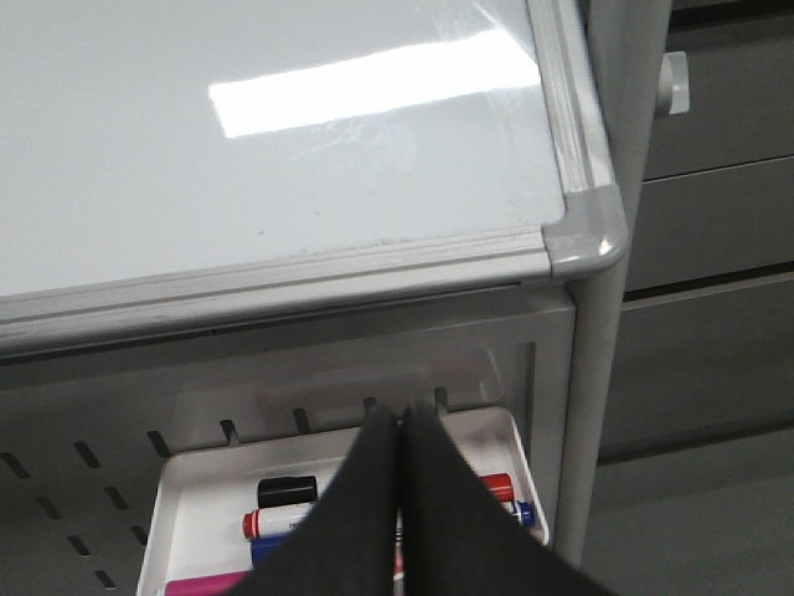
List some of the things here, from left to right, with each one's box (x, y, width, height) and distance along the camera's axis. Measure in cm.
- white plastic tray: [136, 407, 412, 189]; 34.0 cm
- red marker: [242, 503, 72, 37]; 32.6 cm
- black cylindrical object: [257, 476, 61, 32]; 34.0 cm

